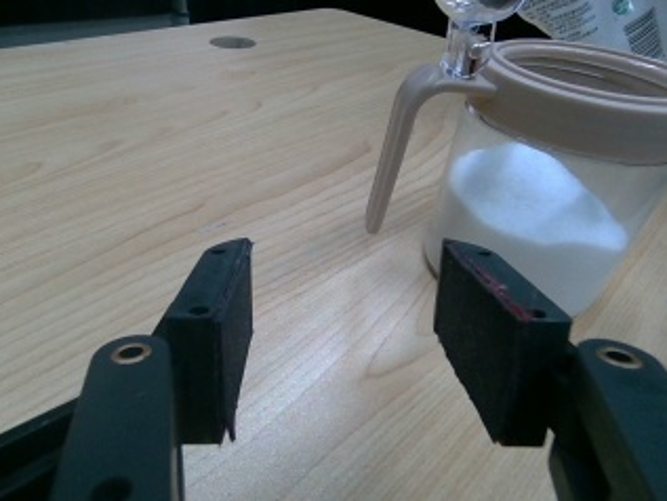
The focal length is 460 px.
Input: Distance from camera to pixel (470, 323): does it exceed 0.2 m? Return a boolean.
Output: false
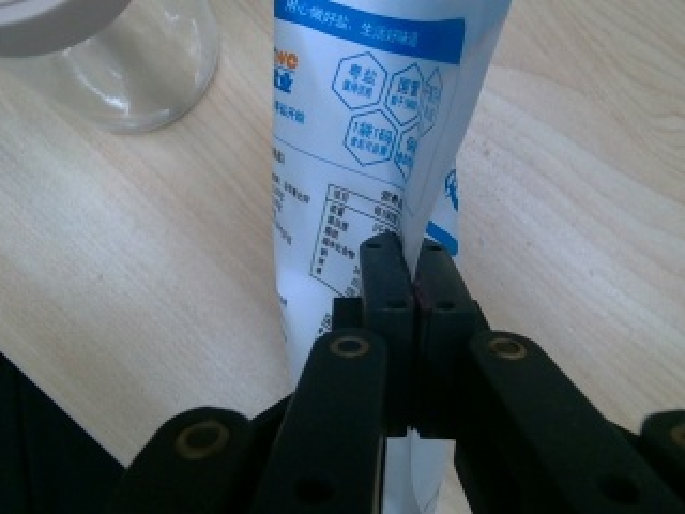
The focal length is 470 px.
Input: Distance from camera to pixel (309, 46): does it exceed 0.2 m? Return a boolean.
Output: false
